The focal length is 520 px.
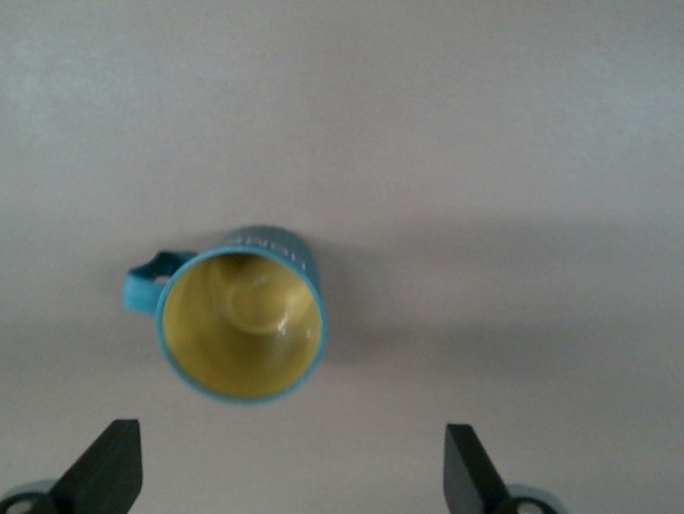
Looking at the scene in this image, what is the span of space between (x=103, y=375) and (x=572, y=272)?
0.330 m

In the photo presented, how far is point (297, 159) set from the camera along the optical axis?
33.1 cm

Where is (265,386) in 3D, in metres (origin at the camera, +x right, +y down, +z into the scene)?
(-0.041, 0.069, 0.277)

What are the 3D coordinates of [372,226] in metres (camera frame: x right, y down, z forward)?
(0.020, -0.020, 0.343)

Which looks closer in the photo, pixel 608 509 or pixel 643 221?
pixel 643 221

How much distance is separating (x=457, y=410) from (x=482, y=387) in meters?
0.024

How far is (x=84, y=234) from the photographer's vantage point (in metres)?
0.334

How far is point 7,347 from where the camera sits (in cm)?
34.7

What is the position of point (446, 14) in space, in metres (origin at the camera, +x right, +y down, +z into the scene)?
(0.065, -0.151, 0.318)

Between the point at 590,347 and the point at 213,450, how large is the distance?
10.94 inches

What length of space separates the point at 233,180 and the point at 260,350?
110 mm

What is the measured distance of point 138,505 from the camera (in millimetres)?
376

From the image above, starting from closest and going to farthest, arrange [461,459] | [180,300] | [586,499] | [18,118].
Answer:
[461,459], [180,300], [18,118], [586,499]

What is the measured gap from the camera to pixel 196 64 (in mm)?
316

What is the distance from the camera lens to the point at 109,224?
0.334 meters

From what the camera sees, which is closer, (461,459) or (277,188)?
(461,459)

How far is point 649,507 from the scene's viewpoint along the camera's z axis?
1.306 feet

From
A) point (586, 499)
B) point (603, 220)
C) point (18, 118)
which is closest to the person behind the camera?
point (18, 118)

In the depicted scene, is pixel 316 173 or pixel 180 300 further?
pixel 316 173

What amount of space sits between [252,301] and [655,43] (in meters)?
0.309

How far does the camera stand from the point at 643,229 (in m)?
0.353

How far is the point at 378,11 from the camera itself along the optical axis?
12.43 inches

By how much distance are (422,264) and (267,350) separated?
0.117m
